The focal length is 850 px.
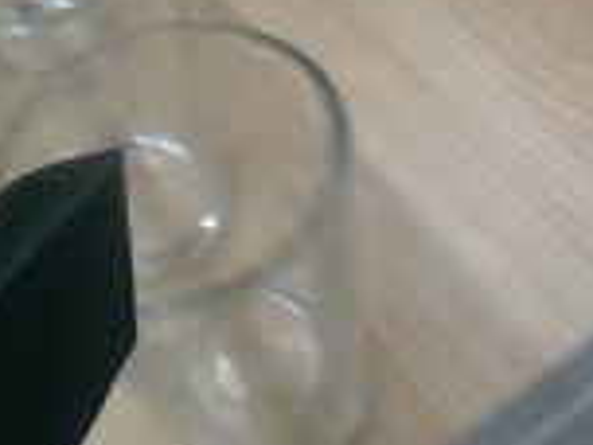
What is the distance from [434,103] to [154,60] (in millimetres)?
134

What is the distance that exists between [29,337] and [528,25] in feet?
0.867

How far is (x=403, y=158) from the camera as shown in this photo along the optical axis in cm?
27.8

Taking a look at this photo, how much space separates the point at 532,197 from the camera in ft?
0.864

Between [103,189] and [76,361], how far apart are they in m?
0.018

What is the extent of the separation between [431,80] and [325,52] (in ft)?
0.134

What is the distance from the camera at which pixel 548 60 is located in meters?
0.293

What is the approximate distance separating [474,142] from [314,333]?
134 millimetres

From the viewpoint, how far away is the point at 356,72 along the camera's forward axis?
300mm

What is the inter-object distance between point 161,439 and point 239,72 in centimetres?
11.2

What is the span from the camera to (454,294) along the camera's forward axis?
0.249 metres

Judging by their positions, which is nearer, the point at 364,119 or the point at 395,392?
the point at 395,392

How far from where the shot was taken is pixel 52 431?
8.2cm

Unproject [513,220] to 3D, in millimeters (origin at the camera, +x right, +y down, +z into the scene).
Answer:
(67, -1, 260)

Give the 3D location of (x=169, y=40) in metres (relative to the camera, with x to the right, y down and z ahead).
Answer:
(-0.026, -0.037, 0.175)

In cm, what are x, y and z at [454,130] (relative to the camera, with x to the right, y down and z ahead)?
(5.3, -3.1, 28.1)

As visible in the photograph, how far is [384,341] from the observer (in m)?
0.244

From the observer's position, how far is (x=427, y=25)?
0.309 metres

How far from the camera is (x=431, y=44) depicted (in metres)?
0.303

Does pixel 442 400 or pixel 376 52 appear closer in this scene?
pixel 442 400
